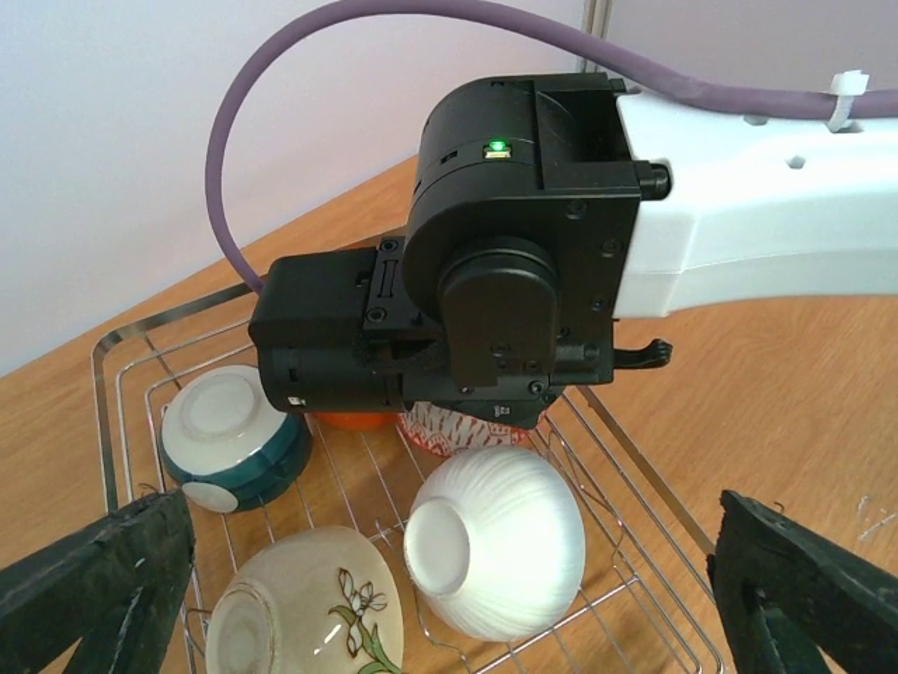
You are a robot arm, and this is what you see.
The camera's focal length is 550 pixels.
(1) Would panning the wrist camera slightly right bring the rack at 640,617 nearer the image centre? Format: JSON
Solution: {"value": "yes"}
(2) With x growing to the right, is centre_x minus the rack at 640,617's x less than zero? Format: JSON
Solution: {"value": "yes"}
